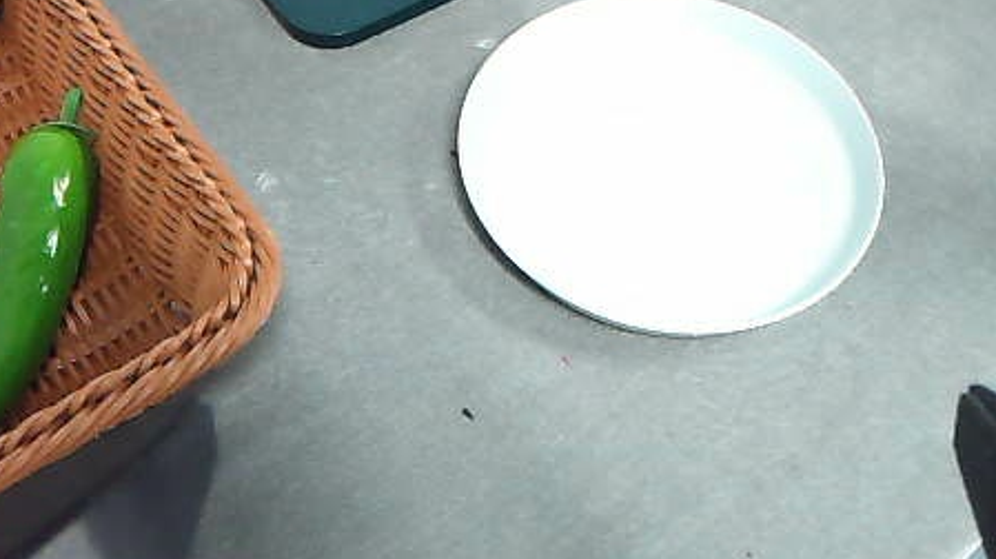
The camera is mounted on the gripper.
<question>The gripper tips — how far from the long green pepper at 7,289?</question>
<answer>302 millimeters</answer>
